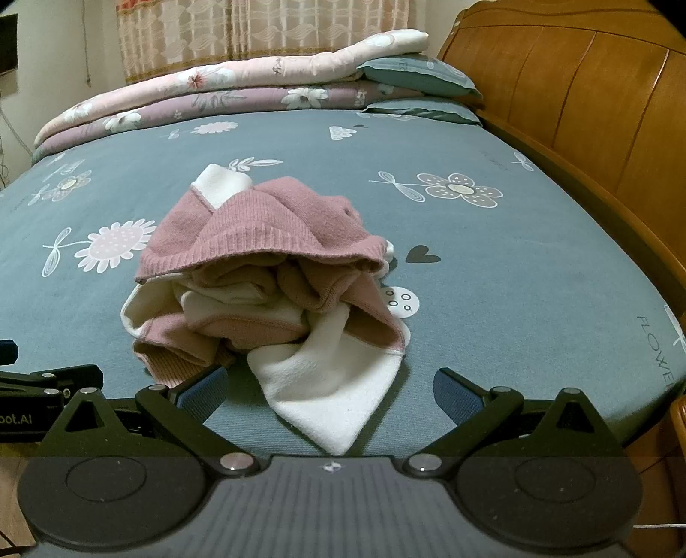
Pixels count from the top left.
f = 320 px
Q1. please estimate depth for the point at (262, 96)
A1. 94.2cm

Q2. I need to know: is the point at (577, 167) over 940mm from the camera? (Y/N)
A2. N

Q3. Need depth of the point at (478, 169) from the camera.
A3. 59.0cm

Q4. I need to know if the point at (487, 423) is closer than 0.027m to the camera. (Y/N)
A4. N

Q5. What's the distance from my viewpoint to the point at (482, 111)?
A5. 91.8cm

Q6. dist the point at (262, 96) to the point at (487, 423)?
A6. 116.9cm

